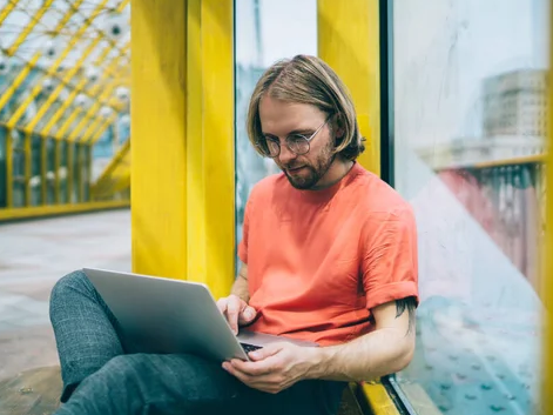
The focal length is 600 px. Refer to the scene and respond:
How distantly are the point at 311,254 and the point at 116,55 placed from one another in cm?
1821

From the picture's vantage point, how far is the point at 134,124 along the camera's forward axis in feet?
10.1

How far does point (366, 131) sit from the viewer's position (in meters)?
2.19

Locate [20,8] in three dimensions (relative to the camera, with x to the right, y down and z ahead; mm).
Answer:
(-5465, -4236, 12690)

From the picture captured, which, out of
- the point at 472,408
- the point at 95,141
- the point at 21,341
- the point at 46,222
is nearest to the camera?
the point at 472,408

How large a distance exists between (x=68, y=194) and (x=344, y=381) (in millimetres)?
22058

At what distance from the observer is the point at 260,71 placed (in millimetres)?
2790

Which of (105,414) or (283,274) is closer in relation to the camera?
(105,414)

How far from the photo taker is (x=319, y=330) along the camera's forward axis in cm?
161

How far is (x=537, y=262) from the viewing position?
1.13 metres

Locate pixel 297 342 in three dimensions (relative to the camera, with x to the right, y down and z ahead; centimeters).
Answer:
(5, 35, 155)

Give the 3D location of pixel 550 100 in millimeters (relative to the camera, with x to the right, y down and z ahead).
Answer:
(281, -110, 618)

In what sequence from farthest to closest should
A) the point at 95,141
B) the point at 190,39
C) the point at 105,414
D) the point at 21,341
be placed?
the point at 95,141, the point at 21,341, the point at 190,39, the point at 105,414

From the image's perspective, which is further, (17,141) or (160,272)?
(17,141)

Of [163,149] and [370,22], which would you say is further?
[163,149]

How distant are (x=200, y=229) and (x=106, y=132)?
2388 cm

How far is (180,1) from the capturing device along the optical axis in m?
3.06

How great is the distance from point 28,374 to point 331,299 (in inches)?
50.5

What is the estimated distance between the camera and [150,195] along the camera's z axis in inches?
122

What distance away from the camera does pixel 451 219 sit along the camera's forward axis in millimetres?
1746

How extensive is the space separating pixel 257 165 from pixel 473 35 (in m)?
1.55

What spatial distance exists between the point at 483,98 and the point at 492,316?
52cm

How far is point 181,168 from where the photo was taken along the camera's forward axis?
3.10m
